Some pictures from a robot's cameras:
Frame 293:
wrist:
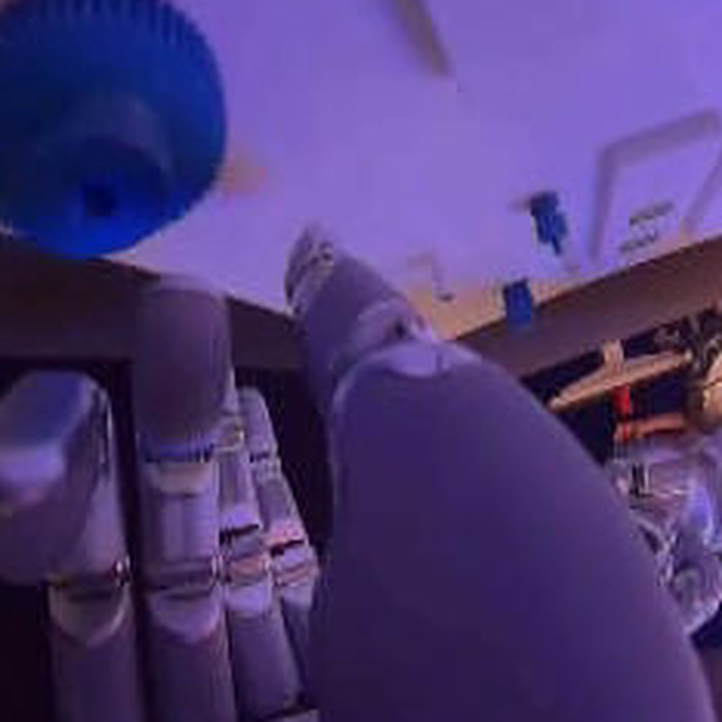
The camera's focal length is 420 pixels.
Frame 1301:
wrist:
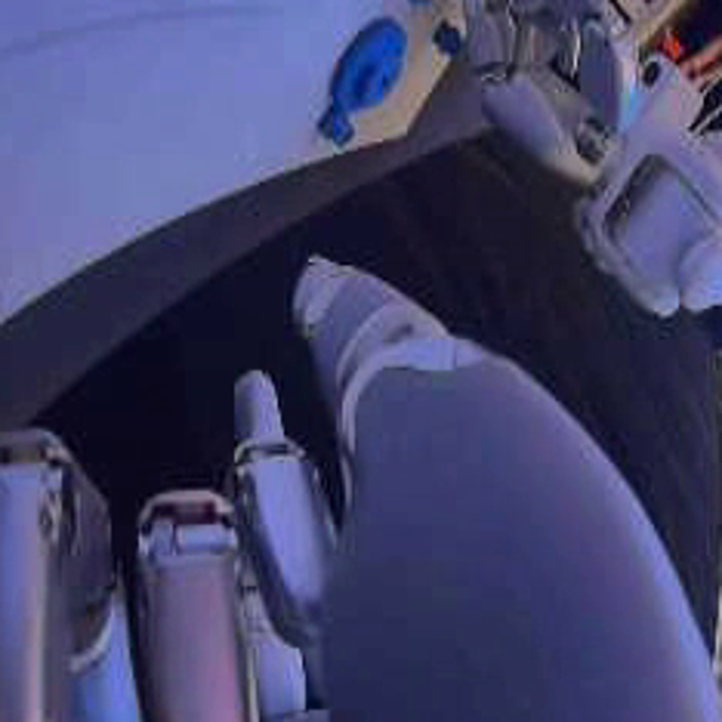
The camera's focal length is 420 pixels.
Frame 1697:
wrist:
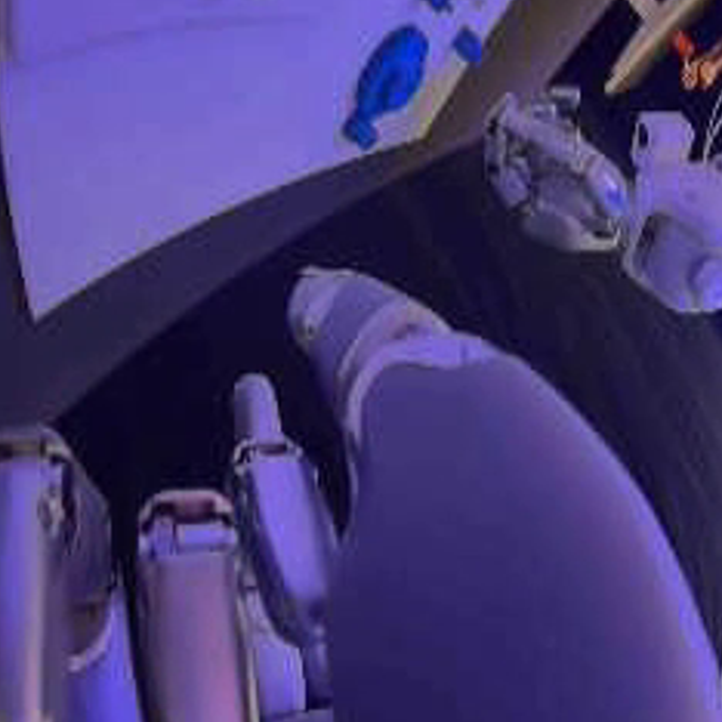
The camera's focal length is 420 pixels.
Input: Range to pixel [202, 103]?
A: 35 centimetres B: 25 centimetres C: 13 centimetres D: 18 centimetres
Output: D
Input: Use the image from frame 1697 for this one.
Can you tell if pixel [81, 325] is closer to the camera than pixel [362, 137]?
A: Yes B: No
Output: A
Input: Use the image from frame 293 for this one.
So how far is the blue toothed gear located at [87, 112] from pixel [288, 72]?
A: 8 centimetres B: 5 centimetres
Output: B
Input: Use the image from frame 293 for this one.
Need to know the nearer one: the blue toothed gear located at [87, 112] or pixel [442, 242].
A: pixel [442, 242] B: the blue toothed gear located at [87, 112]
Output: B
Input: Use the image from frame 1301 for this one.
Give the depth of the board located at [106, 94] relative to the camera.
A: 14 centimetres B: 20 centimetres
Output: A
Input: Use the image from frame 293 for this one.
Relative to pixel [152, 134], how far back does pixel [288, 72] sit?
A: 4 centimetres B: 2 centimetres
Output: B
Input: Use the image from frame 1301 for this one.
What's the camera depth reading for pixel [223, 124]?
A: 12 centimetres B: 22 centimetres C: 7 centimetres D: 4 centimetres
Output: B
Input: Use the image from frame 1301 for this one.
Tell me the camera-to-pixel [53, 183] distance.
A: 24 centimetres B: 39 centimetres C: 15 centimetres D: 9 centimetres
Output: C
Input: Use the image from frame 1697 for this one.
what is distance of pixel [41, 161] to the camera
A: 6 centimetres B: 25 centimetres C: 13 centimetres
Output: C
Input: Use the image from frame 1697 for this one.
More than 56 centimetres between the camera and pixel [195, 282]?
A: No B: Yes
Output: A
